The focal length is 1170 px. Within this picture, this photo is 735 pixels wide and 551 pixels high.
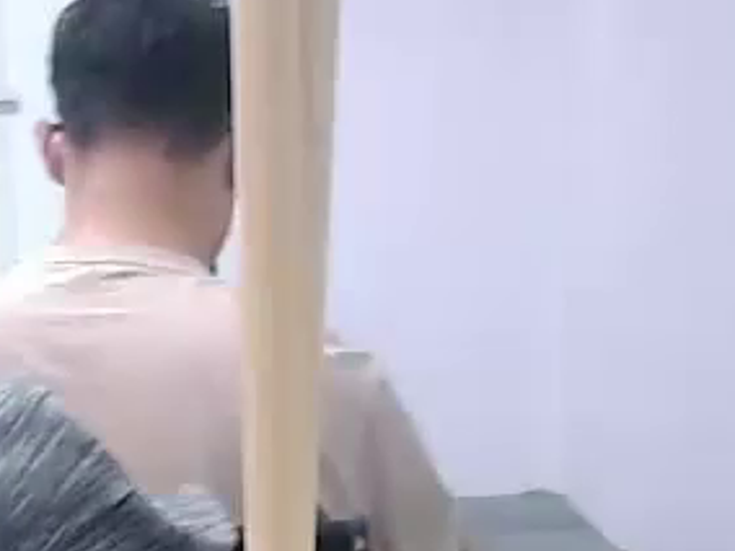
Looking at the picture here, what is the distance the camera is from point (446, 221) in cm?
181.2

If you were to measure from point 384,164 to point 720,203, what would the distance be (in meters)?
0.49

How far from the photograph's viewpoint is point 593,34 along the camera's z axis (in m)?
1.76

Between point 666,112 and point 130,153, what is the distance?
3.196 ft

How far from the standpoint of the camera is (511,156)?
5.951ft

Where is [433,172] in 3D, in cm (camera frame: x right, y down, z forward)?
(10.0, -15.5, 181.4)

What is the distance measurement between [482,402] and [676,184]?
1.391ft

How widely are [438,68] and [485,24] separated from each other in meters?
0.09

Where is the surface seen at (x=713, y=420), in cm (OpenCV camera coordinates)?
(47.7, 20.1, 163.5)

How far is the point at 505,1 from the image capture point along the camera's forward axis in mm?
1817

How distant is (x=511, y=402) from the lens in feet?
5.89

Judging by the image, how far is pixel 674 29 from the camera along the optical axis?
1696 mm

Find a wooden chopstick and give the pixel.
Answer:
(278, 182)

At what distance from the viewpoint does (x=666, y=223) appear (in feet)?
5.50

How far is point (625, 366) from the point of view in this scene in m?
1.67
